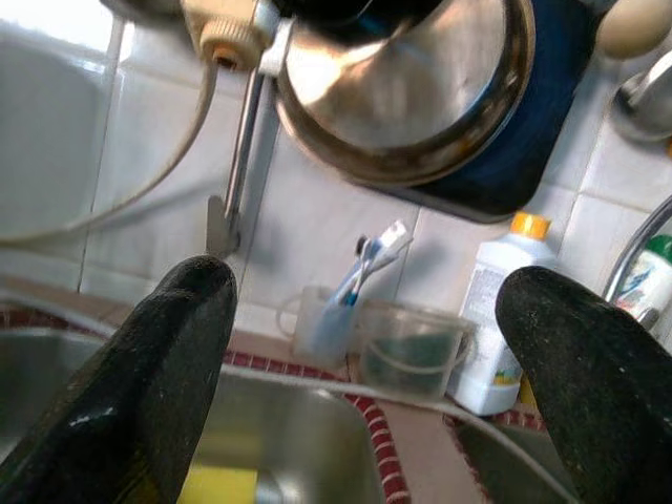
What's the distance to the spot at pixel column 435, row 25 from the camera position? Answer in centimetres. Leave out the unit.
40.4
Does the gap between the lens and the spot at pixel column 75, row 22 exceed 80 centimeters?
No.
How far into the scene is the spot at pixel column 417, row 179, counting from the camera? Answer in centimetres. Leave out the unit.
46.1
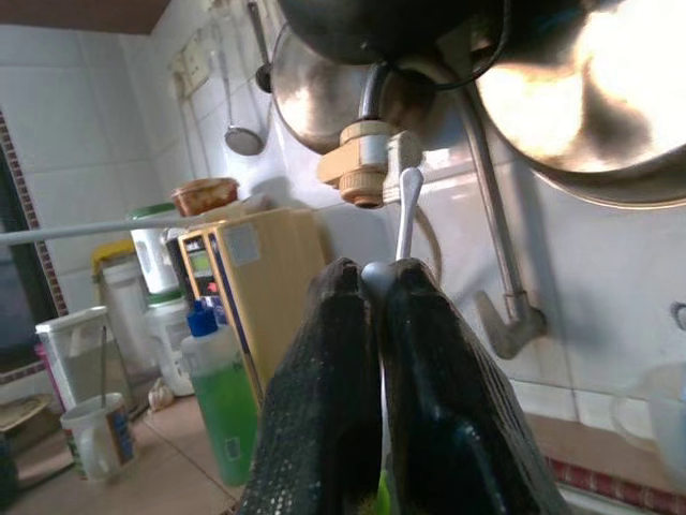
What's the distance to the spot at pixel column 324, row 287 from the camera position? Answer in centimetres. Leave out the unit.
8.3
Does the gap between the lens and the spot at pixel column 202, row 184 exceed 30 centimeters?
Yes.
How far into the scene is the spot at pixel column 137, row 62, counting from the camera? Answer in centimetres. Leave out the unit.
103.9
